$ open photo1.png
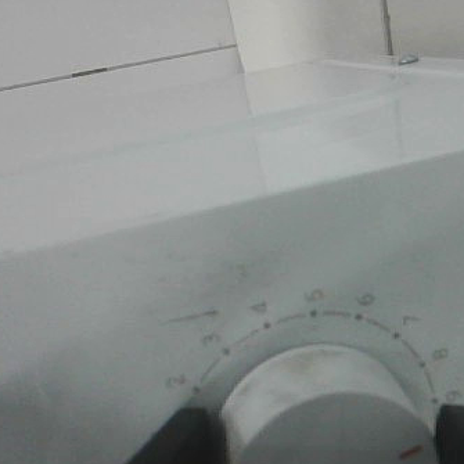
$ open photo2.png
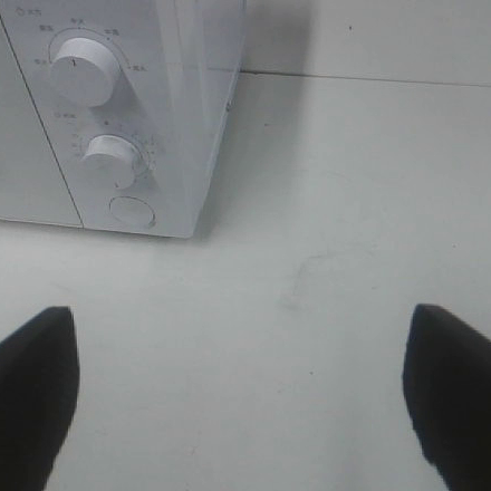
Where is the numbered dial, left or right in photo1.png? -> right
